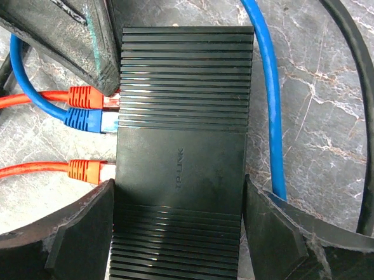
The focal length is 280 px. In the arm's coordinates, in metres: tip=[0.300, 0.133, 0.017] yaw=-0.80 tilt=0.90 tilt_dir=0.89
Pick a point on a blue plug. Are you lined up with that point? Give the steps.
Blue plug: at (85, 119)
Going straight down, the gripper lands at: (179, 184)
Gap right in the image ≈ -0.053 m
Gap up in the image ≈ 0.036 m
Image right, in the arm's axes = (cos(yaw), sin(yaw)) = (cos(-0.80), sin(-0.80)) = (0.697, -0.717)
Image up, in the arm's axes = (-sin(yaw), cos(yaw)) = (0.717, 0.697)
Move = gap right · image right + gap up · image up = -0.053 · (0.697, -0.717) + 0.036 · (0.717, 0.697) = (-0.011, 0.063) m
Goal = tip + move = (0.300, 0.133) + (-0.011, 0.063) = (0.289, 0.196) m
Distance to move = √((-0.011)² + 0.063²) = 0.064 m
Lined up (within 0.02 m)? 0.064 ≥ 0.02, so no
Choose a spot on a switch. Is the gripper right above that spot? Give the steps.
Switch: at (181, 113)
Going straight down, the gripper lands at: (179, 184)
Gap right in the image ≈ 0.004 m
Gap up in the image ≈ 0.035 m
Image right, in the arm's axes = (cos(yaw), sin(yaw)) = (cos(-0.80), sin(-0.80)) = (0.697, -0.717)
Image up, in the arm's axes = (-sin(yaw), cos(yaw)) = (0.717, 0.697)
Move = gap right · image right + gap up · image up = 0.004 · (0.697, -0.717) + 0.035 · (0.717, 0.697) = (0.028, 0.022) m
Goal = tip + move = (0.300, 0.133) + (0.028, 0.022) = (0.328, 0.155) m
Distance to move = √(0.028² + 0.022²) = 0.036 m
Lined up (within 0.02 m)? 0.036 ≥ 0.02, so no
